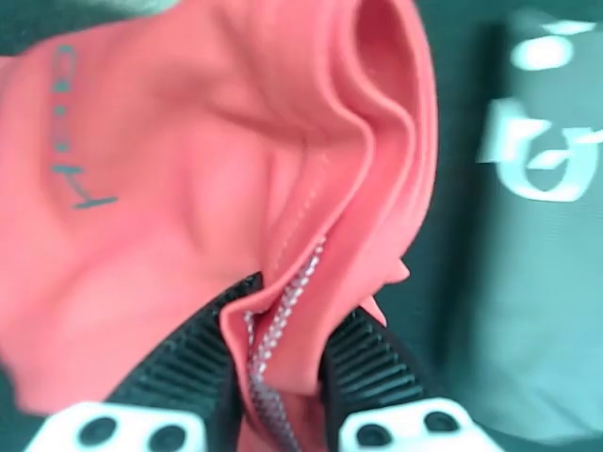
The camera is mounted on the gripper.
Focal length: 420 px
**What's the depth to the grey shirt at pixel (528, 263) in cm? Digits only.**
15.1

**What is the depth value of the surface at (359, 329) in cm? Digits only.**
10.4

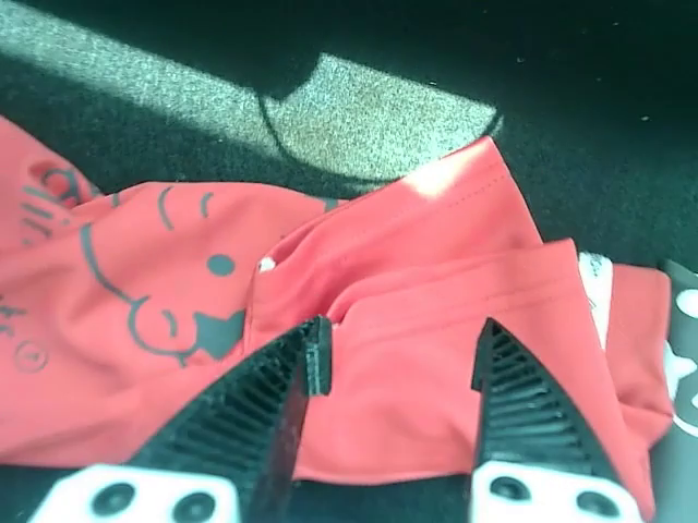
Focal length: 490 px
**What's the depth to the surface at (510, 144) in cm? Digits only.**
20.1

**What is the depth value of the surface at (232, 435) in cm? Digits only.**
9.0

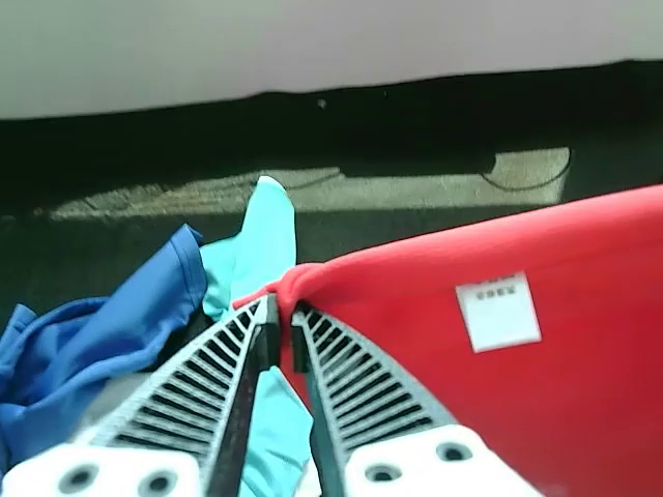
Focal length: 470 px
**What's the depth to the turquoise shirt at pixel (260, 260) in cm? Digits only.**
50.2

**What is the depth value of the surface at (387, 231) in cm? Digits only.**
51.6

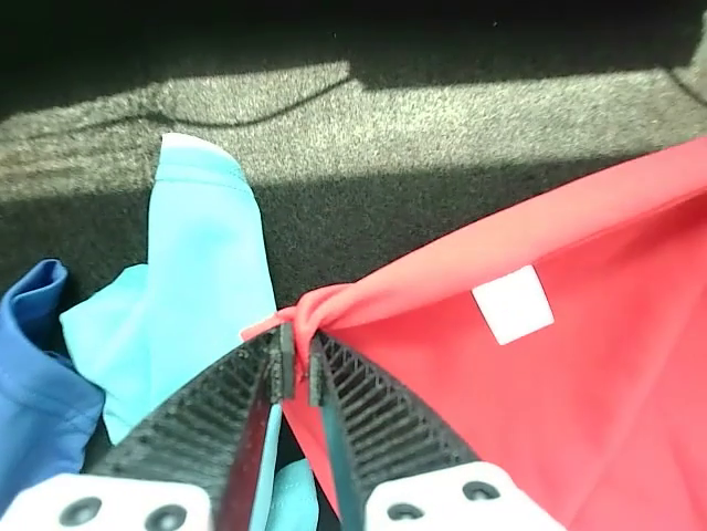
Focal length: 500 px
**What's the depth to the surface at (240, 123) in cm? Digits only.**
26.5

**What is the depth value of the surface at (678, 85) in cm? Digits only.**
23.1

